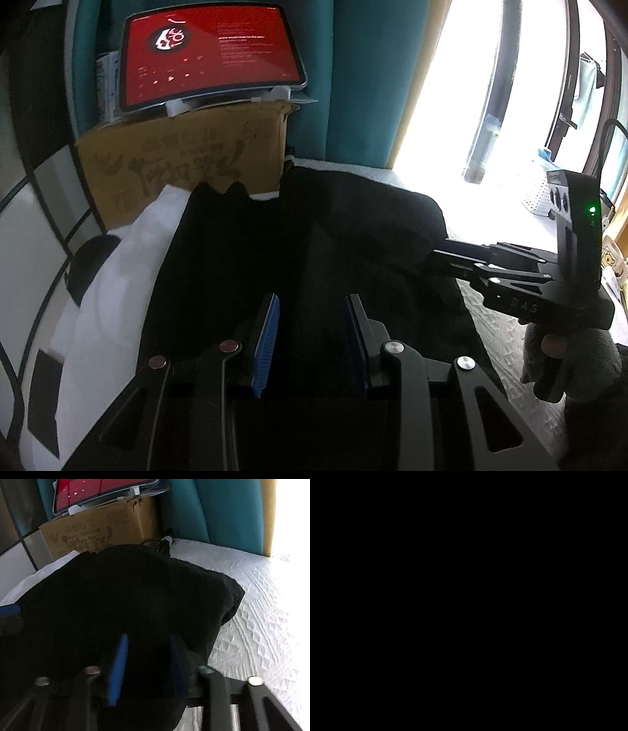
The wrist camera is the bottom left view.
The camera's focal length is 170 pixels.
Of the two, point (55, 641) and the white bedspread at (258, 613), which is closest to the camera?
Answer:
point (55, 641)
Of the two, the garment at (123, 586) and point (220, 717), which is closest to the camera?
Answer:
point (220, 717)
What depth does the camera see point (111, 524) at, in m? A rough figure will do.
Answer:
0.27
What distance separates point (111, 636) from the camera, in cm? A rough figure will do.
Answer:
15
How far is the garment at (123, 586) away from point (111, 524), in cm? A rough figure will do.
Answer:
17
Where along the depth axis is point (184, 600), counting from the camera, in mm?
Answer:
145
